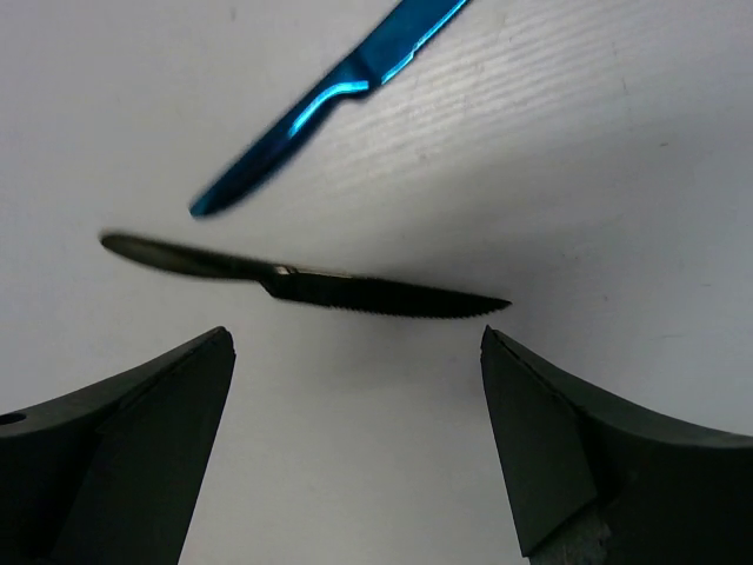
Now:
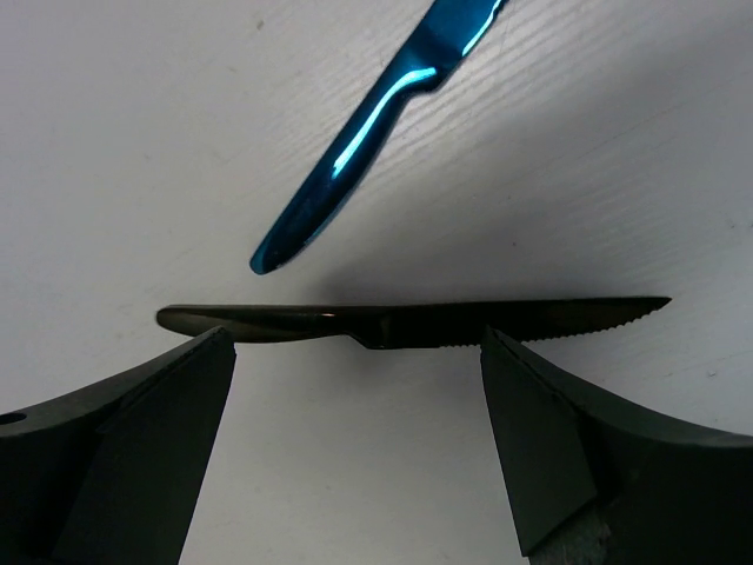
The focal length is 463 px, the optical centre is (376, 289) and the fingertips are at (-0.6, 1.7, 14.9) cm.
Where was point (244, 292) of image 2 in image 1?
[179, 229]
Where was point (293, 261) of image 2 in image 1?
[224, 212]
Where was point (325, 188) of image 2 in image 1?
[265, 159]
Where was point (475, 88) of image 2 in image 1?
[393, 107]
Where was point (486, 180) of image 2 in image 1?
[389, 181]
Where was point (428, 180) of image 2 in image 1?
[345, 171]
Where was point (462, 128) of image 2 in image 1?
[377, 136]
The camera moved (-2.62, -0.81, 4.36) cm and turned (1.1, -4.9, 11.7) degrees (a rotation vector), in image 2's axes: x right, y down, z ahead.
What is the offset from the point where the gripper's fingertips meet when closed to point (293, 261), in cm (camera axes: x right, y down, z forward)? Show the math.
In image 1: (224, 212)
Lens distortion: small
Without the rotation = (224, 212) rotated by (-1.1, 4.9, -11.7) degrees = (256, 250)
Shift in x = 256 - 293 = -37 px
Pixels from centre = 256 - 376 = -120 px
Depth = (focal length * move right - pixels from centre * move ahead) / shift = (463 * (-2.62) - (-120) * 4.36) / (-37) = (-1213.06 - (-523.2)) / (-37) = -689.86 / (-37) = 18.6 cm
Right of the camera = (x - centre x) * depth / focal length = (293 - 376) * 18.6 / 463 = -3.3 cm
Down from the camera = (y - centre y) * depth / focal length = (261 - 289) * 18.6 / 463 = -1.1 cm
From the fingertips = (right, down, depth) - fingertips = (-3.3, -1.1, 18.6) - (-0.6, 1.7, 14.9) = (-2.7, -2.8, 3.7) cm
Would closing now pinch that exact spot? no
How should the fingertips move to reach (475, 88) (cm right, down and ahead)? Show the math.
In image 1: (393, 107)
Lens distortion: small
Without the rotation = (393, 107) rotated by (-1.1, 4.9, -11.7) degrees = (396, 113)
Shift in x = 396 - 475 = -79 px
Pixels from centre = 396 - 376 = 20 px
Depth = (focal length * move right - pixels from centre * move ahead) / shift = (463 * (-2.62) - 20 * 4.36) / (-79) = (-1213.06 - 87.2) / (-79) = -1300.26 / (-79) = 16.5 cm
Right of the camera = (x - centre x) * depth / focal length = (475 - 376) * 16.5 / 463 = 3.5 cm
Down from the camera = (y - centre y) * depth / focal length = (88 - 289) * 16.5 / 463 = -7.2 cm
From the fingertips = (right, down, depth) - fingertips = (3.5, -7.2, 16.5) - (-0.6, 1.7, 14.9) = (4.1, -8.9, 1.6) cm
Would closing now pinch that exact spot? no
